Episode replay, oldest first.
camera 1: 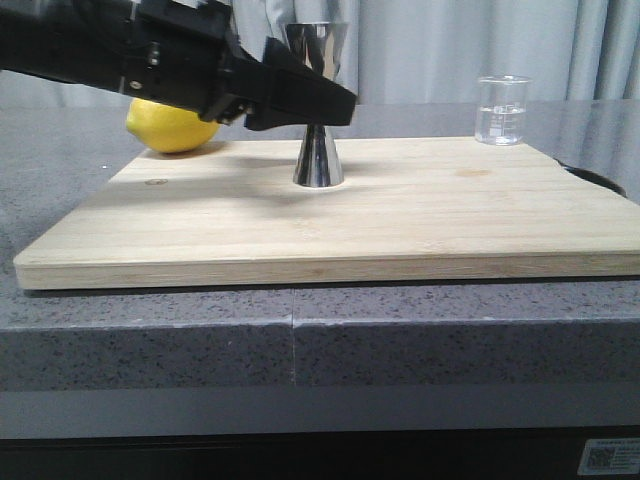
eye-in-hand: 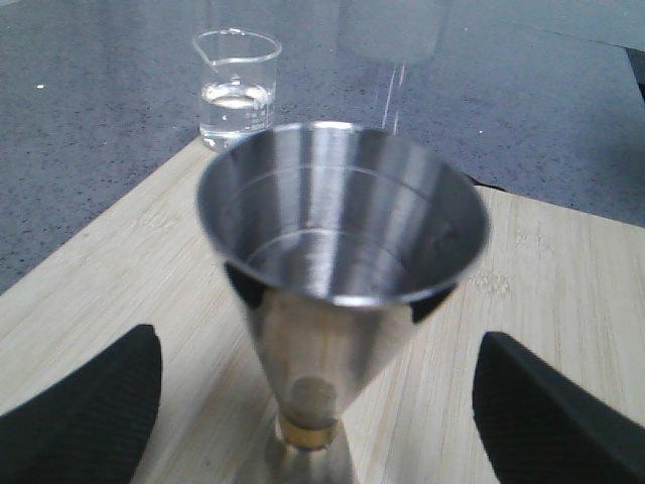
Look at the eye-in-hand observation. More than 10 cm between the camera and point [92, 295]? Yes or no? Yes.
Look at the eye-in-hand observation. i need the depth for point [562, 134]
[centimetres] About 41.4 cm.
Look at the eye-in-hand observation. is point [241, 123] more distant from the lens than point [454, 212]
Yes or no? Yes.
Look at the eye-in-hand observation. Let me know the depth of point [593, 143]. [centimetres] About 40.7 cm.
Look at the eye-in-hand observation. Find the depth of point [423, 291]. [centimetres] About 8.5 cm.
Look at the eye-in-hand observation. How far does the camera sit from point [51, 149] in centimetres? About 31.5 cm.
